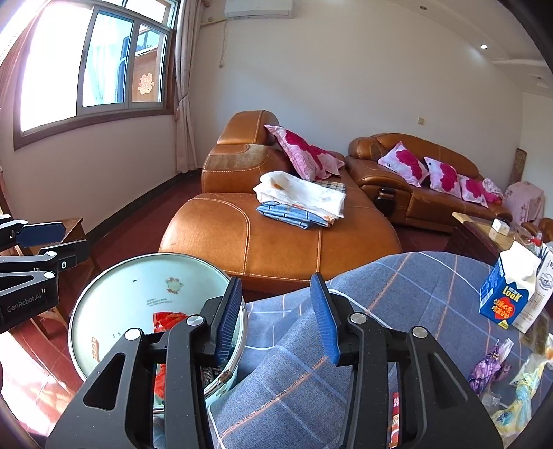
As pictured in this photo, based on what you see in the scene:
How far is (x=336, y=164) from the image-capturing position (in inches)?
66.70

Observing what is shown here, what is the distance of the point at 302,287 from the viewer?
0.70 m

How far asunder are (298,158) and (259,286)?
0.88 m

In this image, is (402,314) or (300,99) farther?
(300,99)

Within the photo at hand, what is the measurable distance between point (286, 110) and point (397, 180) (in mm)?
1450

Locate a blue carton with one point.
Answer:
(505,294)

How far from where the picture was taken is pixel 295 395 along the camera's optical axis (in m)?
0.12

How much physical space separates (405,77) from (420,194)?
64.00 inches

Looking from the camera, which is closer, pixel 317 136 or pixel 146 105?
pixel 146 105

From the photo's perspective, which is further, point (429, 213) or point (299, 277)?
point (429, 213)

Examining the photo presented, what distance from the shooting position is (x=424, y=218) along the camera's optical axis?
155.4 centimetres

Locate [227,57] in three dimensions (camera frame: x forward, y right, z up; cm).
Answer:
(190.8, -54.6, 200.9)

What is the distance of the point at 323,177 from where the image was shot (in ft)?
5.06

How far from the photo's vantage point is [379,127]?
2121 mm

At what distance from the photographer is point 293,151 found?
1.29m

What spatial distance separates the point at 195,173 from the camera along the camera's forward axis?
2566 mm

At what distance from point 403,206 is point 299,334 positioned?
1781mm

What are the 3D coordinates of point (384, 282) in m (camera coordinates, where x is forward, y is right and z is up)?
(0.233, 0.137, -0.068)
